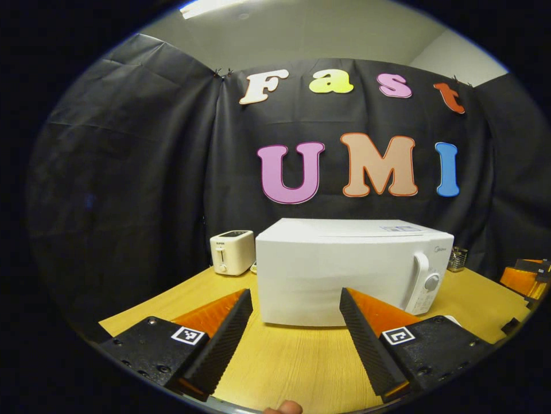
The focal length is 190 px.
Input: The white microwave oven near (350, 270) is how far from the camera?
Output: It's roughly 275 millimeters from the lens.
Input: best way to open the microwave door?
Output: pull gently on its handle
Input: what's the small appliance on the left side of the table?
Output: a cream-white toaster
Input: What distance is there between the white microwave oven near (350, 270) and the spot at pixel (384, 171)?
Output: Somewhere around 561 millimeters.
Input: what depth is the white toaster near (232, 252) at
Output: Looks like 633 millimeters.
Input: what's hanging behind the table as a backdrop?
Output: black curtain with colorful letters
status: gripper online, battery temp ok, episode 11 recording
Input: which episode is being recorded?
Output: episode 11
